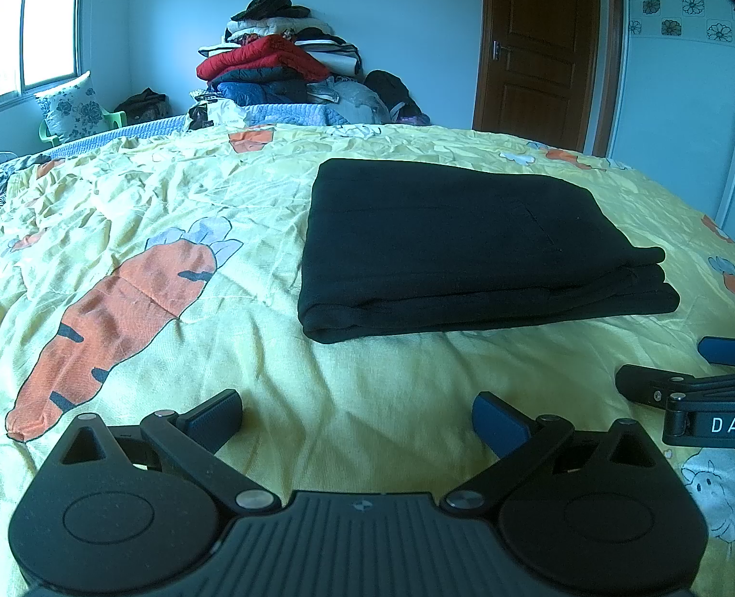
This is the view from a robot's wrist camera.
How far is the point at (601, 412) from where the picture was taken? I need it in millimeters. Leave out the unit.
=> 140
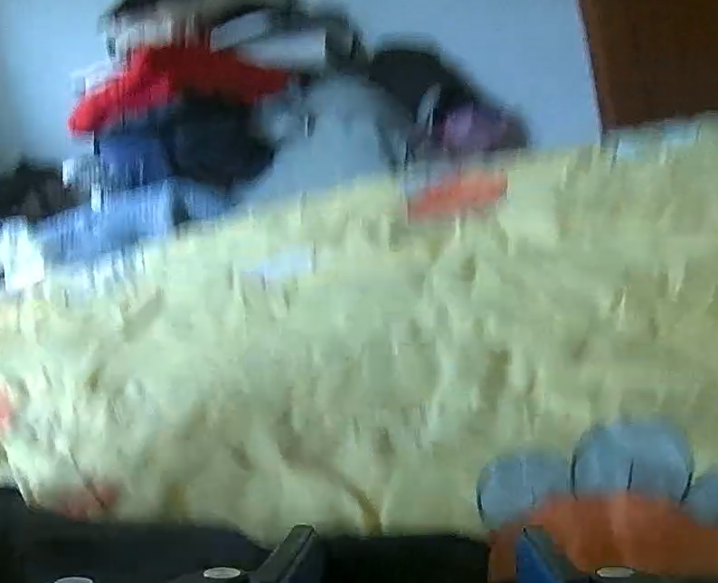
How far is the point at (309, 10) from where the picture was taken? I need it in millimeters. Leave out the unit.
=> 2119
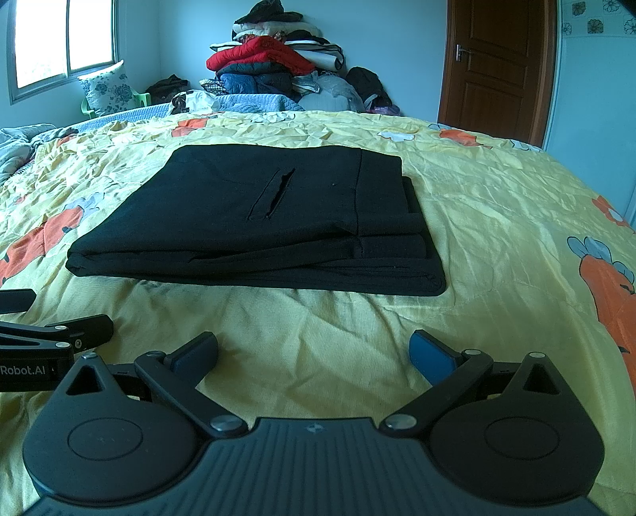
How far is the point at (528, 405) from where the picture was taken? I need it in millimeters. Leave out the unit.
=> 52
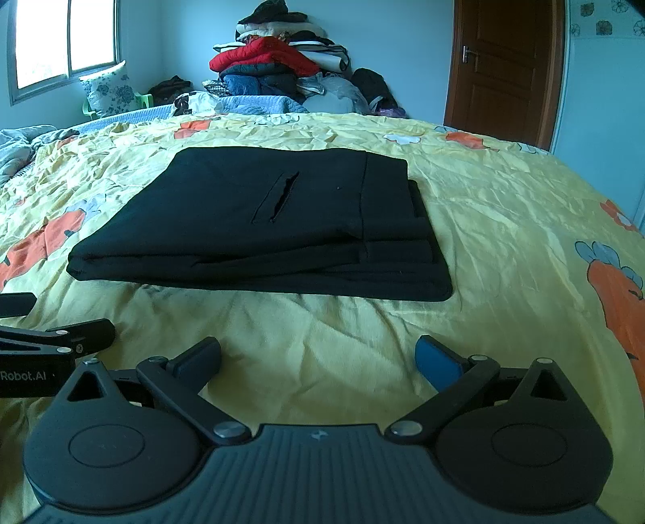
How far is the point at (566, 160) from where the picture was taken? I need it in millimeters. Leave out the unit.
=> 886
